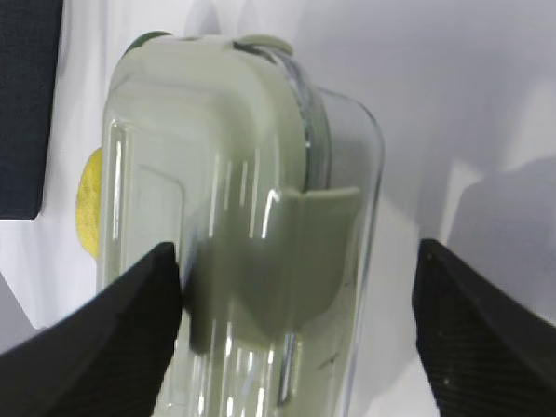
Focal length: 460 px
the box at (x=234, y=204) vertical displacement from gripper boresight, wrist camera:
up: 1.0 inches
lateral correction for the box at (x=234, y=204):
left
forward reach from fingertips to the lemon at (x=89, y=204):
4.3 inches
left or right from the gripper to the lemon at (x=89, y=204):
left
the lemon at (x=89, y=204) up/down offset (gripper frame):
down: 1.4 inches
